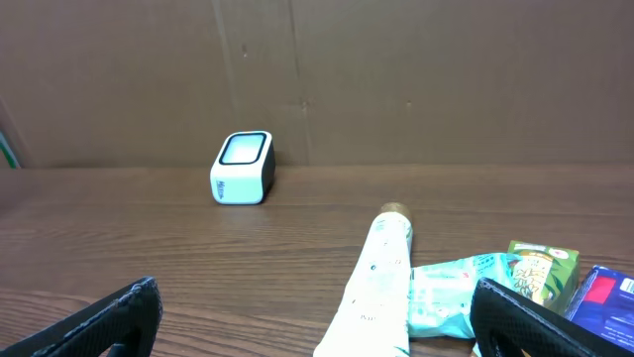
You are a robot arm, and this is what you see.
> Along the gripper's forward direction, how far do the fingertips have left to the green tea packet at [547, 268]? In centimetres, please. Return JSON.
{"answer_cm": 13.8}
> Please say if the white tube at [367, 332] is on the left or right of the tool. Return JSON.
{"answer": "right"}
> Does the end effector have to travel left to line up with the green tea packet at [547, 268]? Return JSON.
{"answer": false}
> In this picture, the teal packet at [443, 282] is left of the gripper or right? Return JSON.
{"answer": "right"}
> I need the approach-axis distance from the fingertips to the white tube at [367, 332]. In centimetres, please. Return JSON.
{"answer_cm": 11.0}
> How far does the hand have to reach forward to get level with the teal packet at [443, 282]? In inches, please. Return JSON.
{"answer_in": 6.2}
